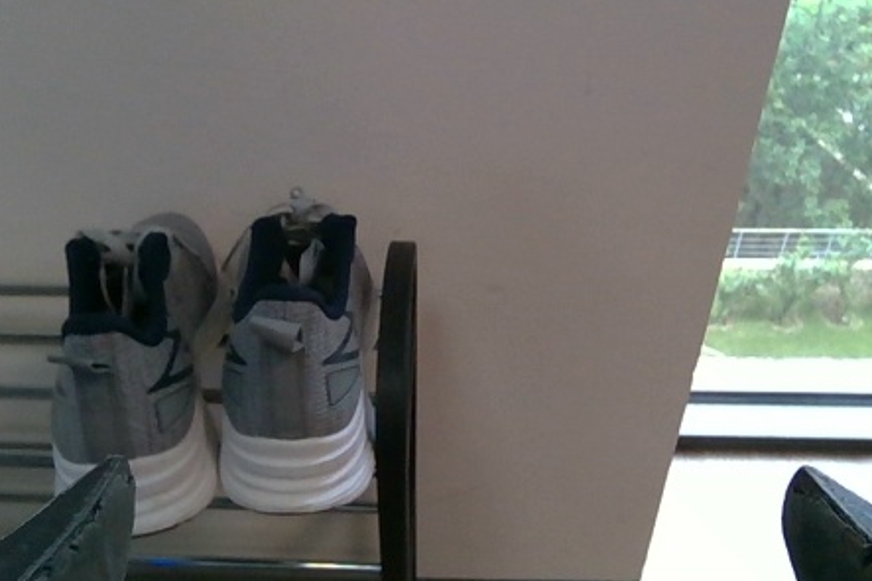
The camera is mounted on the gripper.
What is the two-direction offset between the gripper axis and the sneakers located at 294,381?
Left: 0.056 meters, down: 0.142 meters.
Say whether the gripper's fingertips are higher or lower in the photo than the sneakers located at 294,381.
Lower.
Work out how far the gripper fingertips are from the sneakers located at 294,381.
About 0.272 meters.
